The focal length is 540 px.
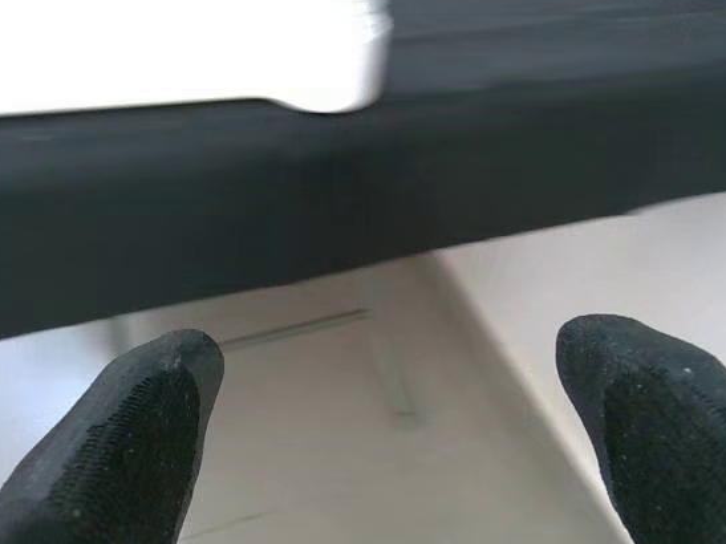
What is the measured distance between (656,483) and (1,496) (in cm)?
8.1

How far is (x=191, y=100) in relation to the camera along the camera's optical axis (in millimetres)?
307

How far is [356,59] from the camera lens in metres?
0.314

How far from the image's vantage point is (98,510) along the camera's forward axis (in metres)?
0.062

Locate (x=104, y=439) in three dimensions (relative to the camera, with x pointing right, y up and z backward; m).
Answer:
(-0.032, -0.021, -0.067)

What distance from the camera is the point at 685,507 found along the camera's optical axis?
67mm

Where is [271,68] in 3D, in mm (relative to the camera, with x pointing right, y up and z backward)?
(-51, 114, -305)

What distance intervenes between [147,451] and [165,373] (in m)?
0.012

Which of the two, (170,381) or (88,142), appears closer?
(170,381)

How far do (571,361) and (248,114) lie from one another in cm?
26.5

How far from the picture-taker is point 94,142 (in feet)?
0.930

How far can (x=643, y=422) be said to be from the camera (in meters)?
0.076

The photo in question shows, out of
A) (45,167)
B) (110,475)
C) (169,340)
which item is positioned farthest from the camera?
(45,167)

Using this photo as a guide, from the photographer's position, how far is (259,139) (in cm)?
31.7

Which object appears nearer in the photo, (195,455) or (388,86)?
(195,455)

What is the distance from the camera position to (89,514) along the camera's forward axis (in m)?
0.060

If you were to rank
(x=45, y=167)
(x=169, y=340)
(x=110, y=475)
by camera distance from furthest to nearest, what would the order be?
(x=45, y=167) > (x=169, y=340) > (x=110, y=475)

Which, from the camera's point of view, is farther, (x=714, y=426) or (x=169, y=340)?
(x=169, y=340)

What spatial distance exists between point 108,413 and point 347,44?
0.278m

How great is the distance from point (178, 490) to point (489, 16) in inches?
18.03

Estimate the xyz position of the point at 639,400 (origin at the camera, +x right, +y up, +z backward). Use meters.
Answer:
(0.039, -0.018, -0.077)

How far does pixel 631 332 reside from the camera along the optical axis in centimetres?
8.9

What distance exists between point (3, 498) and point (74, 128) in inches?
10.55
